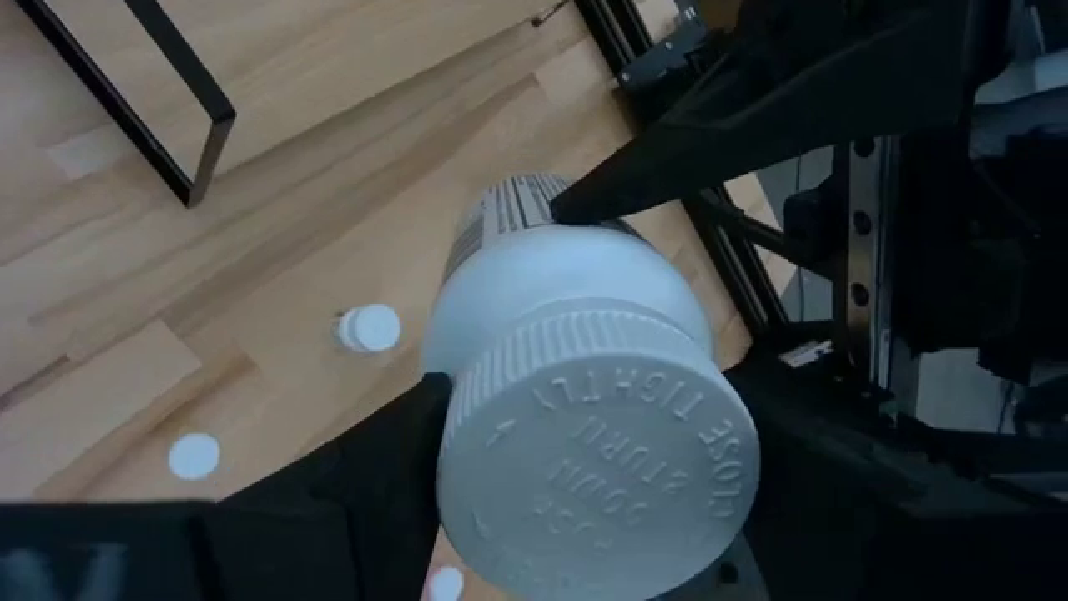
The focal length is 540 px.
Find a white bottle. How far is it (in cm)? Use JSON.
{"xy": [598, 461], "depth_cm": 8.1}
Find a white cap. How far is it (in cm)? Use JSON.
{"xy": [369, 324], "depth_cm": 38.5}
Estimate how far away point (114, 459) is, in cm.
33.9
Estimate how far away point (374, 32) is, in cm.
43.0
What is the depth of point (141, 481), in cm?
34.7
